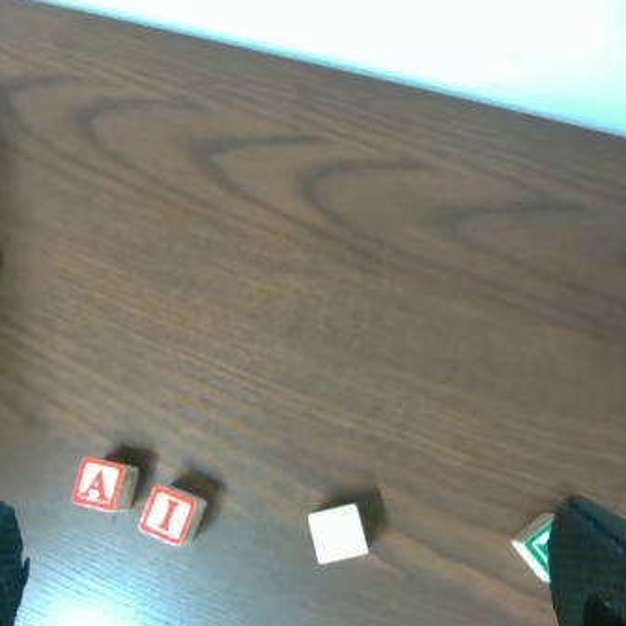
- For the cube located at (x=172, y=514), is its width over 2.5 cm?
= yes
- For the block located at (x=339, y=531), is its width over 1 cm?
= yes
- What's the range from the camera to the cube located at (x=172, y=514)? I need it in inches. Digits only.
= 15.1
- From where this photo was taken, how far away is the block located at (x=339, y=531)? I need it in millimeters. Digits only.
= 369
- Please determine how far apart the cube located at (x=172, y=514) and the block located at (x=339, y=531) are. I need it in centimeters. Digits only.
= 10.5
